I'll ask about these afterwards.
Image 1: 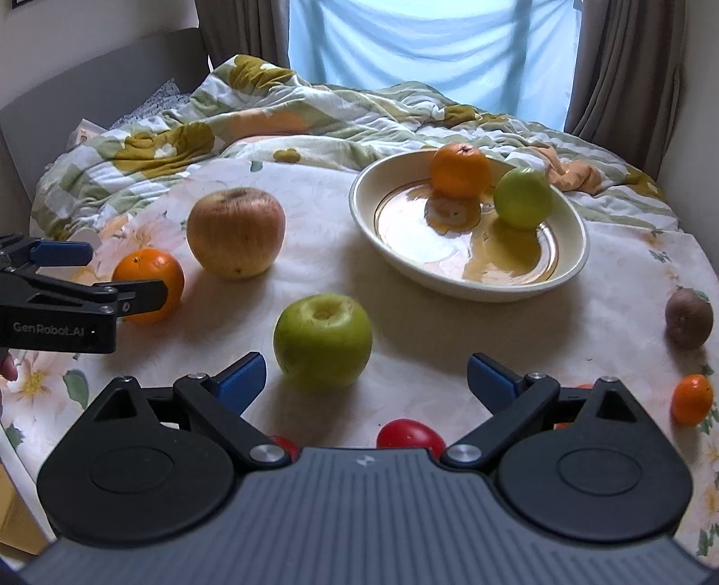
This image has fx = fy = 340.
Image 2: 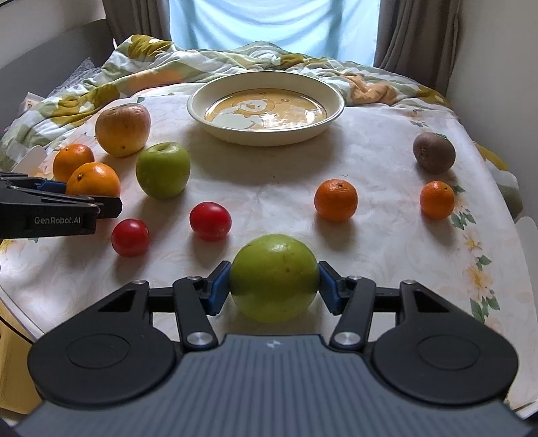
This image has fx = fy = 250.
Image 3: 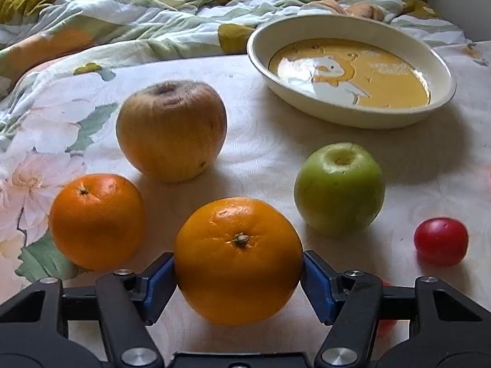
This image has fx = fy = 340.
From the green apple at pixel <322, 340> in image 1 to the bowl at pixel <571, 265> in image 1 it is 18 cm.
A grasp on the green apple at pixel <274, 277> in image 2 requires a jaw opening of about 4 cm.
